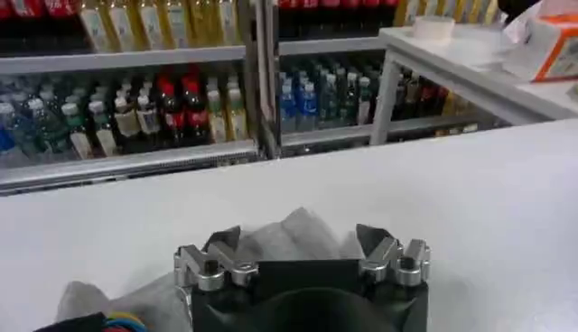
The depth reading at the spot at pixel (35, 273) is 19 centimeters.
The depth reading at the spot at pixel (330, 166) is 29 centimeters.
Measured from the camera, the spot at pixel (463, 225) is 23 centimeters away.
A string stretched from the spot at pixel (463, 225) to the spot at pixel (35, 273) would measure 30 centimeters.
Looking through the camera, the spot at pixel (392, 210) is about 24 centimeters away.
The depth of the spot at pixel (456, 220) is 23 centimeters.
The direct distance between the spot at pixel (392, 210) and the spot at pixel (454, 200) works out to 6 centimeters.
